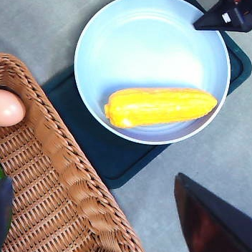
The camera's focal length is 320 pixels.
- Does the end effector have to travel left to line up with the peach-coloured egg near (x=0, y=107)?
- Yes
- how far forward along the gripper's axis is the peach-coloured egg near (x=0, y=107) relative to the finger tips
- 24.9 cm
